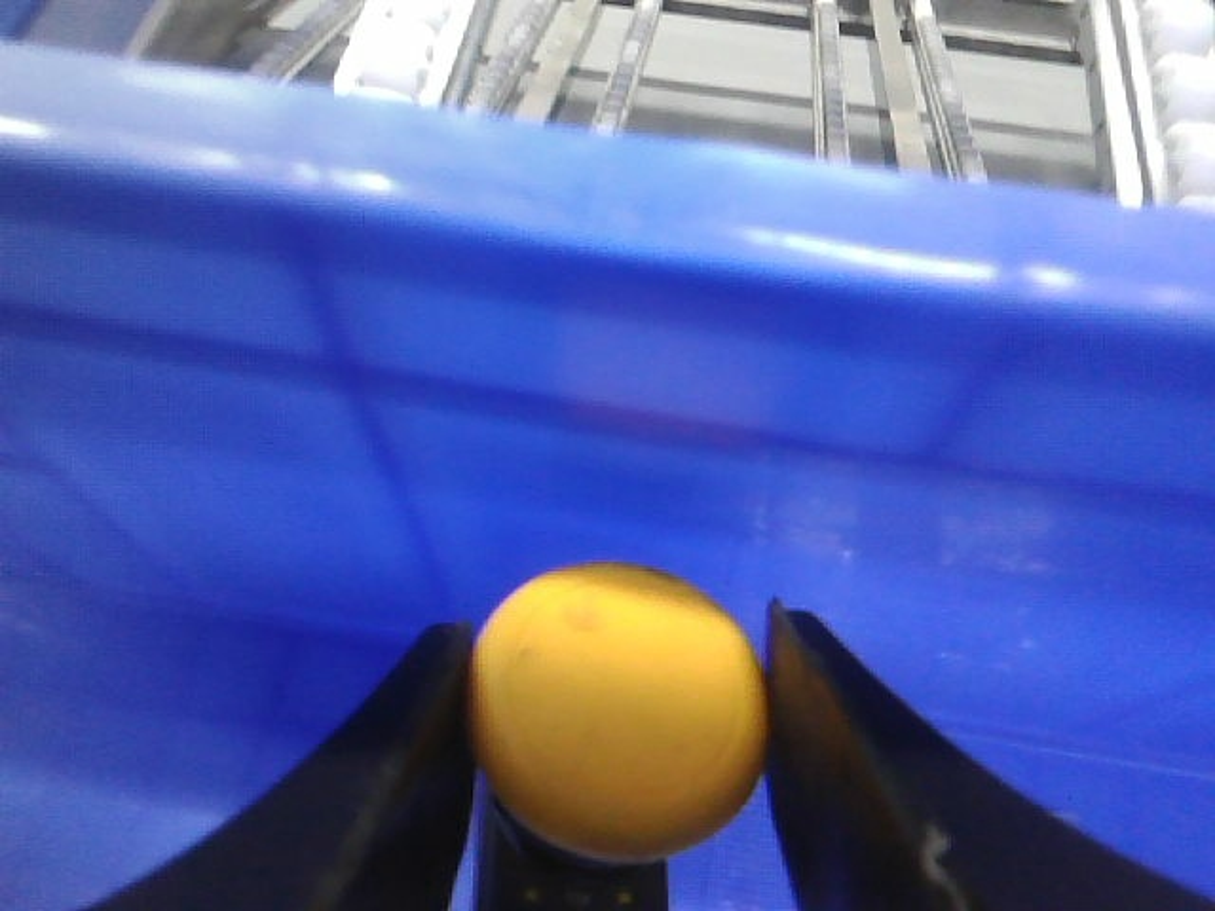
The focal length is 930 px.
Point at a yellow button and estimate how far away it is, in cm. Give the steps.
Pixel: (617, 710)
Edge pixels: (618, 564), (618, 860)
Size in pixels = 860 - 564 = 296 px
True size ≈ 3.5 cm
Distance from the camera = focal length × true size / size in pixels = 930 × 3.5 / 296 = 11.0 cm
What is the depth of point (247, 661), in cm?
22.4
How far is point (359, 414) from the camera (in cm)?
12.9
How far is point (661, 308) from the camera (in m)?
0.097
